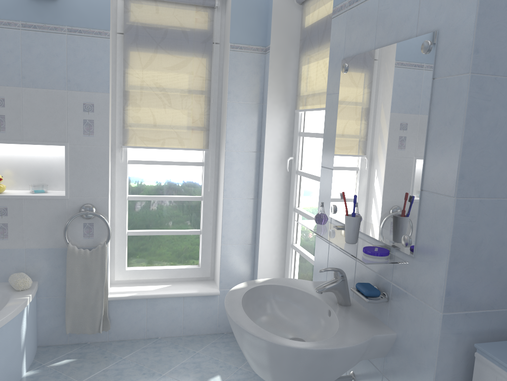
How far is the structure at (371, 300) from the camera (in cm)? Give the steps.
Edge pixels: (351, 290), (388, 297)
Physical size ≈ 13.1 cm
Size in the image = √((388 - 351)² + (297 - 290)²) = 38 px
Focal length ≈ 440 px
Depth = focal length × physical size / size in the image = 440 × 13.1 / 38 = 151.7 cm
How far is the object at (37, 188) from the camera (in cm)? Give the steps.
Edge pixels: (29, 189), (47, 188)
Physical size ≈ 12.1 cm
Size in the image = √((47 - 29)² + (189 - 188)²) = 18 px
Depth = focal length × physical size / size in the image = 440 × 12.1 / 18 = 295.8 cm
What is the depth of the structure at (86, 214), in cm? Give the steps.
Edge pixels: (64, 228), (110, 228)
Physical size ≈ 30.0 cm
Size in the image = 110 - 64 = 46 px
Depth = focal length × physical size / size in the image = 440 × 30.0 / 46 = 287.0 cm
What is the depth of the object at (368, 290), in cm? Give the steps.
Edge pixels: (357, 282), (378, 297)
Physical size ≈ 8.8 cm
Size in the image = √((378 - 357)² + (297 - 282)²) = 26 px
Depth = focal length × physical size / size in the image = 440 × 8.8 / 26 = 148.9 cm
